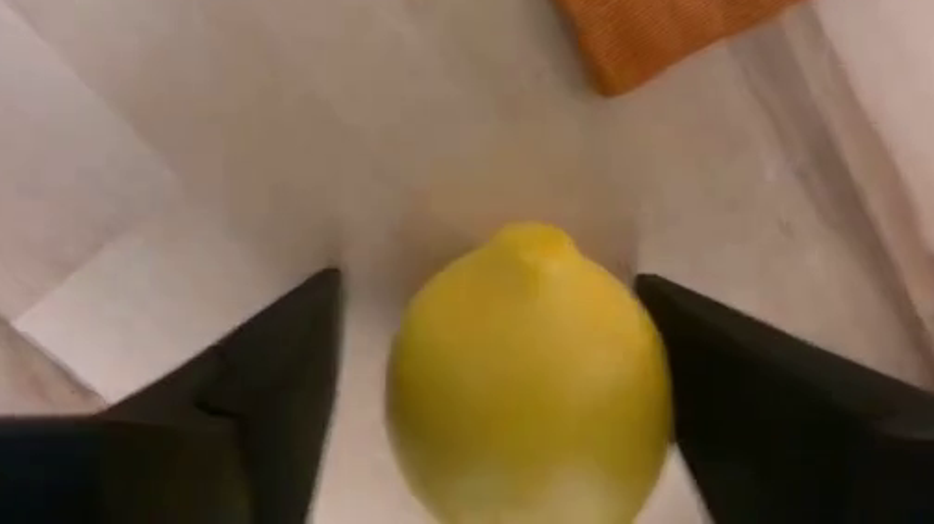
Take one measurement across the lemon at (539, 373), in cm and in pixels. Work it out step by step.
True span ~ 4.2 cm
Opposite edges: (388, 373), (669, 373)
Apparent span = 669 - 388 = 281 px
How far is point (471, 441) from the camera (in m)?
0.08
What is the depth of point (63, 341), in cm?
11.7
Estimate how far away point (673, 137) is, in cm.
10.6
